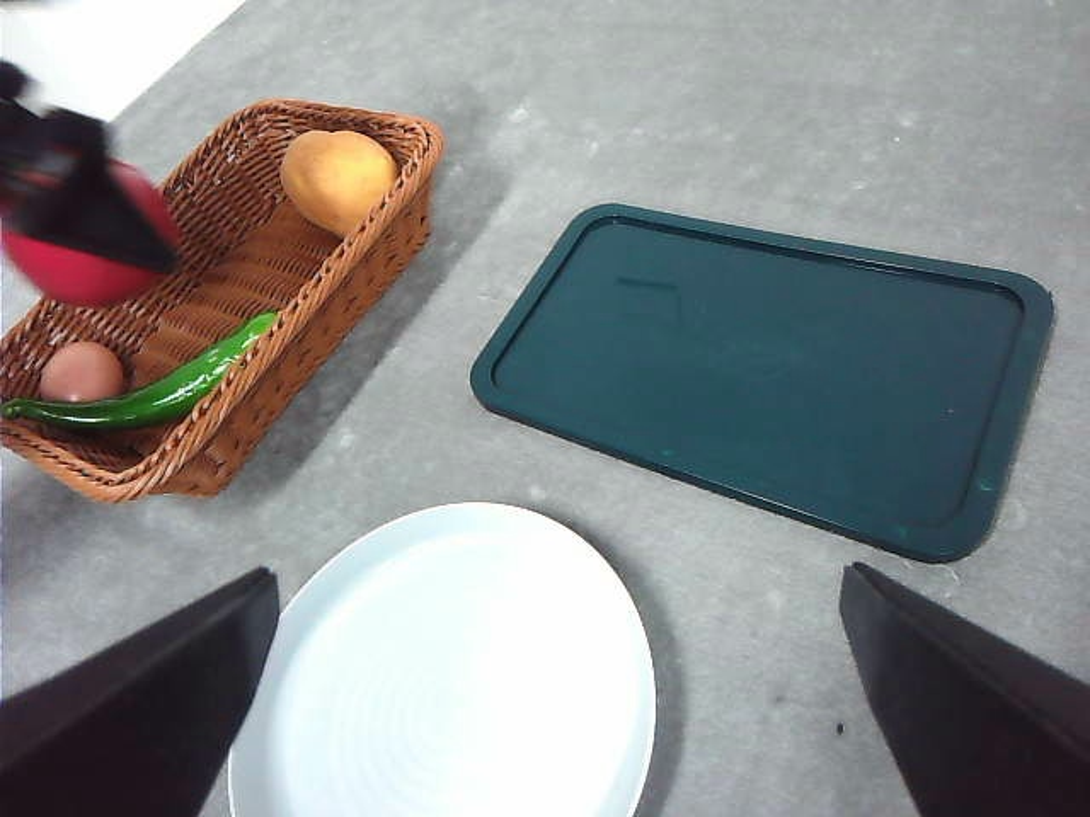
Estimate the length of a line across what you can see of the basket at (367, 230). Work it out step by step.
Physical size ≈ 29.7 cm
Edge pixels: (58, 479), (363, 110)
Apparent size = sqrt((363 - 58)^2 + (479 - 110)^2) = 479 px
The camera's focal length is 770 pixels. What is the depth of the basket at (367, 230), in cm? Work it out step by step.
Depth = focal length * physical size / apparent size = 770 * 29.7 / 479 = 47.7 cm
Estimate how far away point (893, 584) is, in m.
0.11
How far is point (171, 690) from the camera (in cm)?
9.5
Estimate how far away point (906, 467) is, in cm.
34.2
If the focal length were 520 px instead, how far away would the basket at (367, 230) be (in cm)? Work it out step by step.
Depth = focal length * physical size / apparent size = 520 * 29.7 / 479 = 32.2 cm
